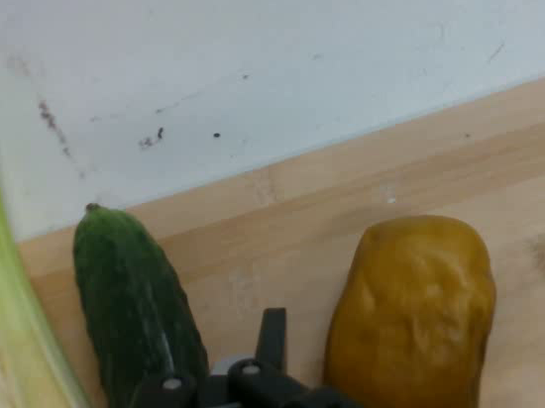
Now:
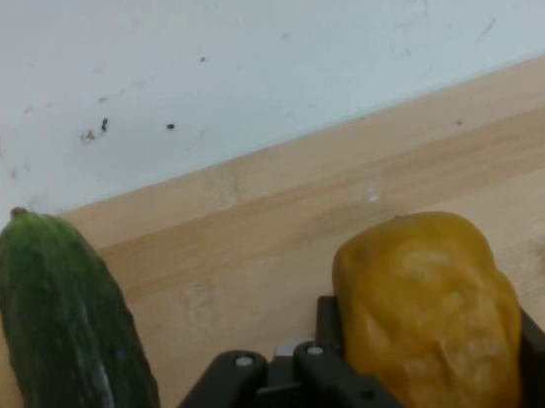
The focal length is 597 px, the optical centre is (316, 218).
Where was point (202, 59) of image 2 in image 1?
[244, 77]
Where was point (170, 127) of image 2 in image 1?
[216, 135]
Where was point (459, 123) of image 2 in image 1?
[467, 135]
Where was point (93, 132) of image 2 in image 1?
[151, 139]
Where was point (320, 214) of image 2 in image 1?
[344, 213]
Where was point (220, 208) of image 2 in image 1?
[259, 206]
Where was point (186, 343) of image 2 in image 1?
[229, 320]
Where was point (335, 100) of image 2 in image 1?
[359, 113]
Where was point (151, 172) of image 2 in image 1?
[199, 175]
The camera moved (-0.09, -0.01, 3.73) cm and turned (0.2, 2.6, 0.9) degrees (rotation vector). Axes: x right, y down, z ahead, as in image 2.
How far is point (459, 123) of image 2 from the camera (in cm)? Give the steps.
In image 1: (467, 135)
Lens distortion: small
Without the rotation = (467, 135) rotated by (-0.2, -2.6, -0.9) degrees = (437, 136)
Disparity in x = 437 - 459 = -22 px
Pixels from centre = 437 - 316 = 121 px
Depth = (focal length * move right - pixels from centre * move ahead) / disparity = (597 * (-0.09) - 121 * 3.73) / (-22) = (-53.73 - 451.33) / (-22) = -505.06 / (-22) = 23.0 cm
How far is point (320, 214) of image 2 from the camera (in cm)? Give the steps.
In image 1: (344, 213)
Lens distortion: small
Without the rotation = (344, 213) rotated by (-0.2, -2.6, -0.9) degrees = (317, 215)
Disparity in x = 317 - 320 = -3 px, too small to triangulate
Estimated depth ≈ 23.2 cm
